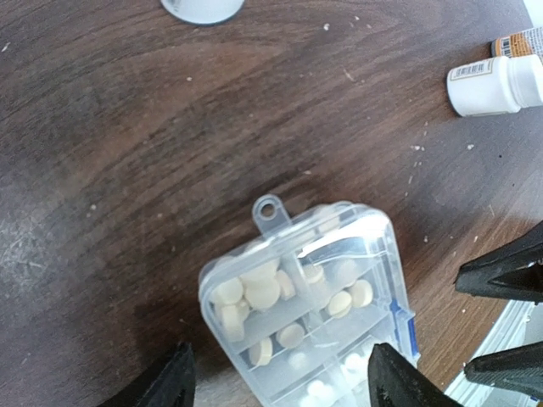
Lining up the fingers on the white cup at (197, 12) means moving them 1.2 inches left and 4.6 inches up.
Only counting the approach direction, the pill box at (323, 297) is forward of the fingertip plane by 0.5 inches.
In the wrist camera image, the vertical offset of the pill box at (323, 297) from the gripper's pointing line is 0.8 inches up.
Only counting the approach direction, the white cup at (197, 12) is forward of the fingertip plane by 1.4 inches.
